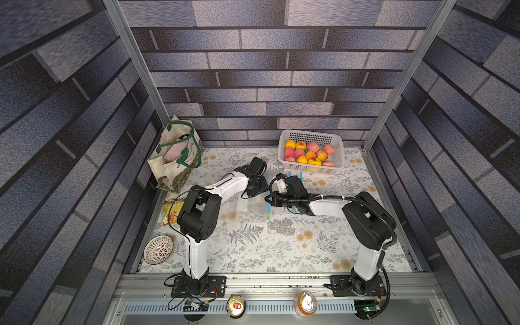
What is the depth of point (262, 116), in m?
1.109
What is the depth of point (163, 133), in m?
0.990
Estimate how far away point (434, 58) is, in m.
0.775
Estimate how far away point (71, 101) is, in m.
0.561
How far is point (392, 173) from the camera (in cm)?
102.6
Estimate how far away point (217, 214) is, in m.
0.542
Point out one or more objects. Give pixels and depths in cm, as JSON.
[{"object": "white plastic mesh basket", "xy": [300, 151], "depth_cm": 112.7}, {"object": "clear zip-top bag blue zipper", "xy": [257, 203], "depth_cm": 97.7}, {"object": "white round strainer bowl", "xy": [158, 249], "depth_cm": 83.1}, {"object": "canvas tote bag green handles", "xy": [179, 153], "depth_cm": 91.7}, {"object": "orange clear bottle", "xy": [306, 303], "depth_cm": 62.4}]
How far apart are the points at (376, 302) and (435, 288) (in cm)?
25.8
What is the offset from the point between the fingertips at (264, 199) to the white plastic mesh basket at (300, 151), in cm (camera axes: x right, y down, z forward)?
20.7, -24.1, 19.5
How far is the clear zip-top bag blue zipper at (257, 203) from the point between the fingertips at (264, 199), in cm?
6.2
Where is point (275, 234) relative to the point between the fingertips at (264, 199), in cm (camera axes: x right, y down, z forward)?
5.1, 15.3, -4.6
